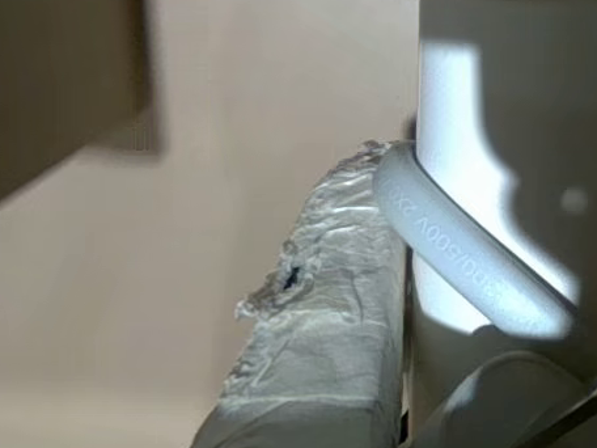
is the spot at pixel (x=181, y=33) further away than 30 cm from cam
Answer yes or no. No
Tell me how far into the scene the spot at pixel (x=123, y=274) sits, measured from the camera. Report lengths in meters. 0.285
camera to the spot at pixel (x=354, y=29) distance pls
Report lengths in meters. 0.238
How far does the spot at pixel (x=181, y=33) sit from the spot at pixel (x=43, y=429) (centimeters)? 15.1
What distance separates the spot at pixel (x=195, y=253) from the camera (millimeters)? 276
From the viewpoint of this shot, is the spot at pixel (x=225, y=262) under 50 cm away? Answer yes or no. Yes
